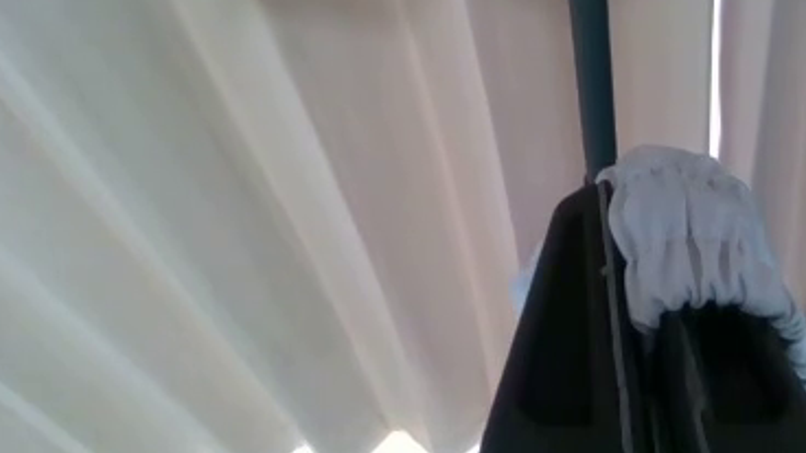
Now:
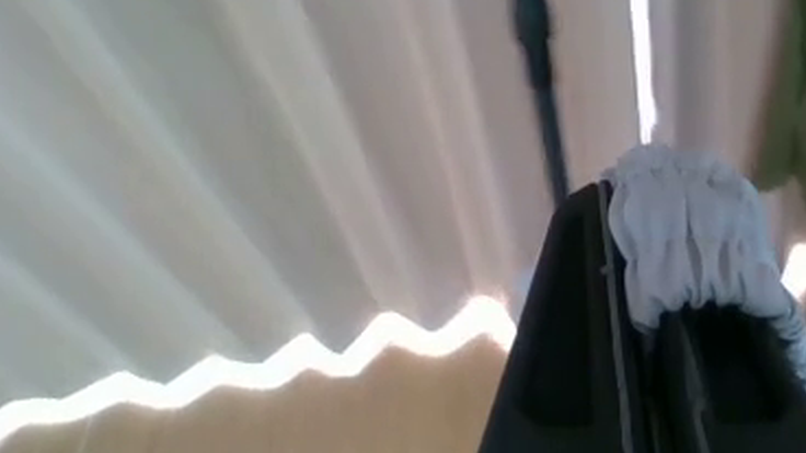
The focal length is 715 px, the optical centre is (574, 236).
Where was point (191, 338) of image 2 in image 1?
[179, 445]
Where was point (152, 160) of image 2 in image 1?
[141, 283]
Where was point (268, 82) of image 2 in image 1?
[277, 212]
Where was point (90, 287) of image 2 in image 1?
[69, 401]
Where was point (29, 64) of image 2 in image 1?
[2, 182]
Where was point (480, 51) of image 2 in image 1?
[527, 190]
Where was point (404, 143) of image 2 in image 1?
[430, 278]
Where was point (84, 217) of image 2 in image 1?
[63, 335]
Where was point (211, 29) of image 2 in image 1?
[213, 155]
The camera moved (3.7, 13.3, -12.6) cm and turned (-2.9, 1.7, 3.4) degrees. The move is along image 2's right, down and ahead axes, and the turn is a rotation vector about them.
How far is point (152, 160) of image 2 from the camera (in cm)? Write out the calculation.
Match in image 1: (141, 283)
Lens distortion: small
Corrected for the turn = (141, 283) rotated by (2.9, -1.7, -3.4) degrees = (115, 274)
Shift in y = 274 - 160 = 114 px
Pixels from centre = 274 - 236 = 38 px
Depth = (focal length * move down - pixels from centre * move ahead) / shift = (715 * 13.3 - 38 * (-12.6)) / 114 = (9509.5 - (-478.8)) / 114 = 9988.3 / 114 = 87.6 cm
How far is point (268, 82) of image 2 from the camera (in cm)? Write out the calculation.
Match in image 1: (277, 212)
Lens distortion: small
Corrected for the turn = (277, 212) rotated by (2.9, -1.7, -3.4) degrees = (249, 194)
Shift in y = 194 - 82 = 112 px
Pixels from centre = 194 - 236 = -42 px
Depth = (focal length * move down - pixels from centre * move ahead) / shift = (715 * 13.3 - (-42) * (-12.6)) / 112 = (9509.5 - 529.2) / 112 = 8980.3 / 112 = 80.2 cm
